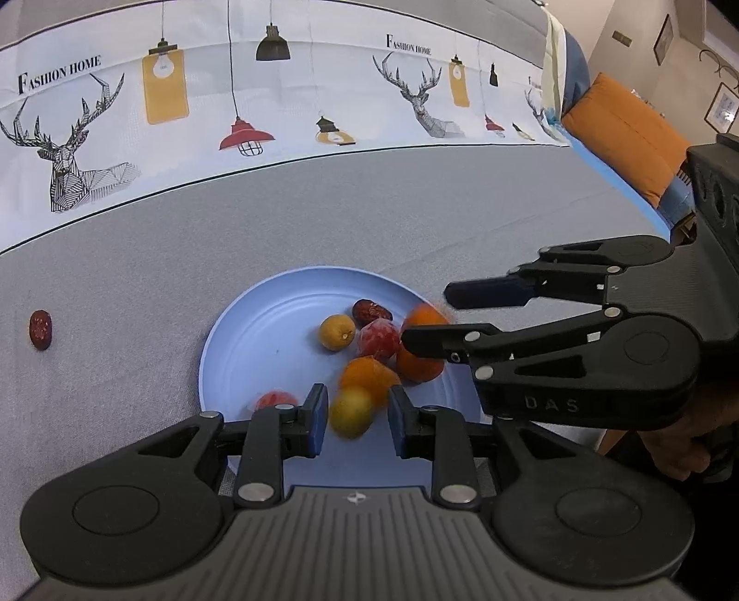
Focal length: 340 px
distance camera the surface at x=585, y=129 Answer: 104.6 centimetres
distance camera the surface at x=401, y=586 Answer: 3.8 centimetres
distance camera the surface at x=449, y=251 Answer: 37.6 centimetres
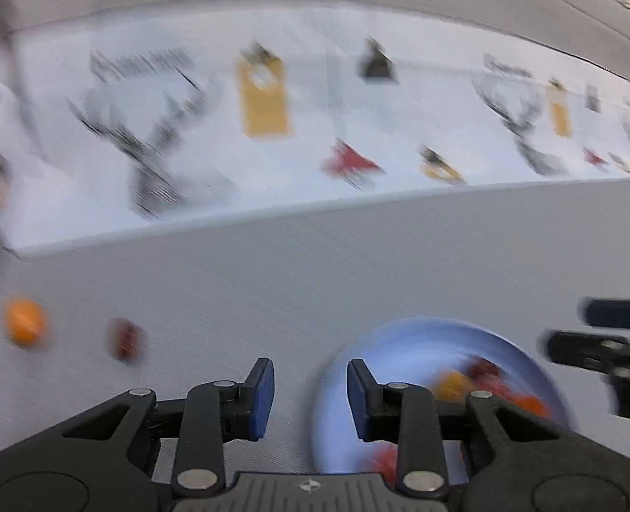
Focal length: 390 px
distance camera the surface at x=30, y=315 Answer: 24.9 centimetres
distance camera the surface at x=90, y=166 Answer: 40.9 centimetres
distance camera the surface at x=418, y=256 Answer: 38.8 centimetres
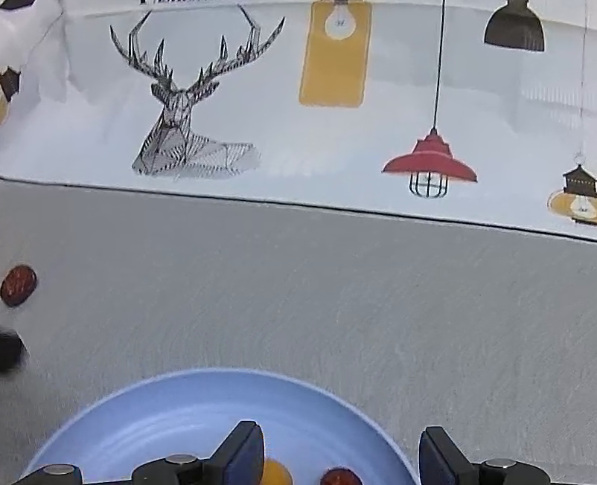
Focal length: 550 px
distance camera the surface at x=13, y=468 Answer: 26.3 centimetres
distance camera the surface at x=16, y=277 Answer: 37.2 centimetres
distance camera the surface at x=155, y=343 Answer: 34.0 centimetres
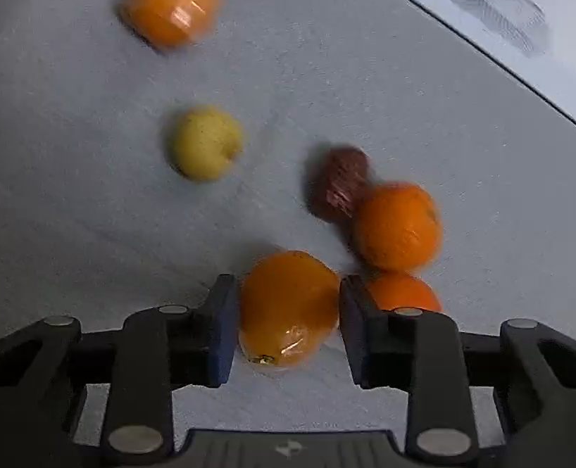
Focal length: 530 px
distance camera the surface at x=452, y=122 Answer: 26.9 centimetres
distance camera the surface at x=270, y=216 Answer: 20.7 centimetres
distance camera the surface at x=95, y=264 Answer: 17.2 centimetres
